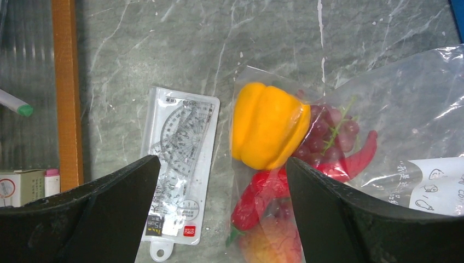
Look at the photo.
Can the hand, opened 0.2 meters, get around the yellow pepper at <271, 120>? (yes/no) yes
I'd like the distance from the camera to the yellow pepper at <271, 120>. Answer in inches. ~8.2 inches
